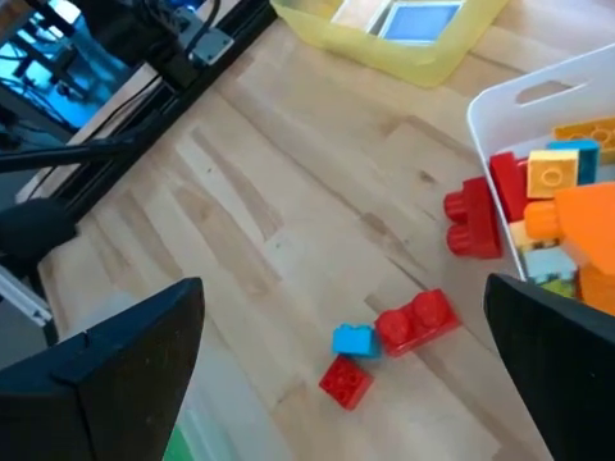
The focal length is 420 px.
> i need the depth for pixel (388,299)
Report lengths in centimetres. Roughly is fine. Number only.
37
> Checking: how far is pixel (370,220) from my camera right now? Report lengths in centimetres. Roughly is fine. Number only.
41
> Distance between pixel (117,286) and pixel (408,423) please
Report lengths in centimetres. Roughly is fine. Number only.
39
